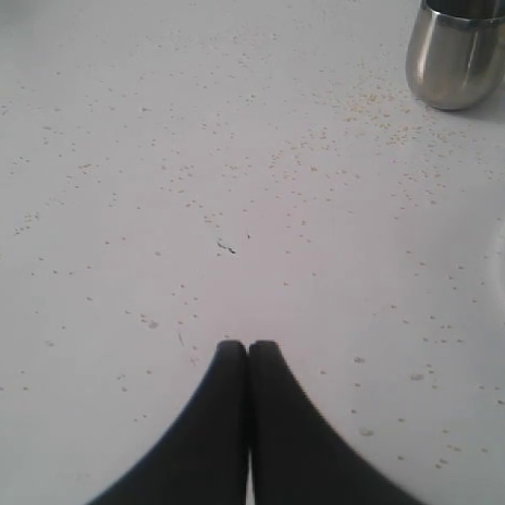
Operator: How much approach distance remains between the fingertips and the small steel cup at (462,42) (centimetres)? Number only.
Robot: 30.5
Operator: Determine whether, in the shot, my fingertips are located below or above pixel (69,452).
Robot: Above
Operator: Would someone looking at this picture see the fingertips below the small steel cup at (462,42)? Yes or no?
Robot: Yes
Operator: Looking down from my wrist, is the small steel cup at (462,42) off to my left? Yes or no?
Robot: No
